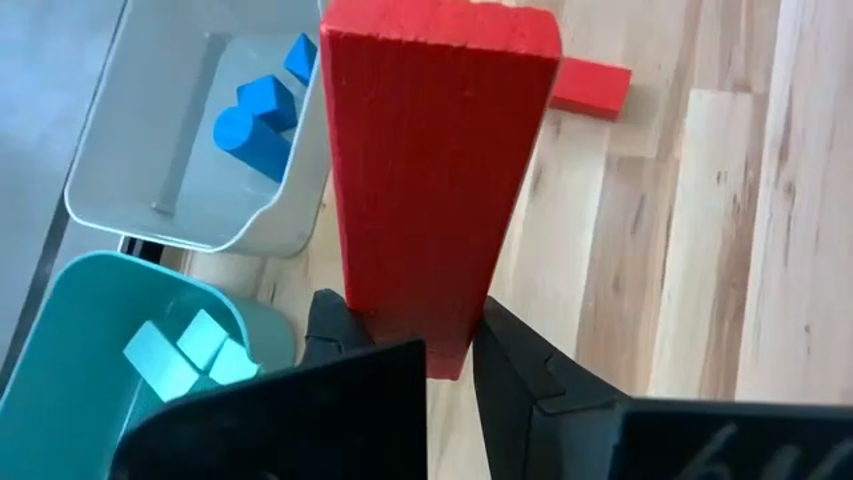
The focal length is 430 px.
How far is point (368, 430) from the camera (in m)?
0.05
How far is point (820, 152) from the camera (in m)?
0.25
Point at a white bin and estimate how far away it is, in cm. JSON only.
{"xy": [157, 188], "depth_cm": 32.6}
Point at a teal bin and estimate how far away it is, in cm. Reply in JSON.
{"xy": [77, 398], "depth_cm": 28.5}
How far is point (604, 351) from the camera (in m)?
0.25
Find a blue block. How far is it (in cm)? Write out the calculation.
Pixel: (247, 139)
Edges: (242, 160), (265, 123)
Span in the image = sqrt((265 - 242)**2 + (160 - 123)**2) = 44 px
Actual span ~ 2.7 cm
Distance from the camera = focal length * actual span / span in the image = 430 * 2.7 / 44 = 26.4 cm
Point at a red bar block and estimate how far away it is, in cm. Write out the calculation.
Pixel: (591, 88)
Edges: (585, 113), (596, 63)
Span in the image = sqrt((596 - 585)**2 + (113 - 63)**2) = 51 px
Actual span ~ 3.2 cm
Distance from the camera = focal length * actual span / span in the image = 430 * 3.2 / 51 = 27.0 cm
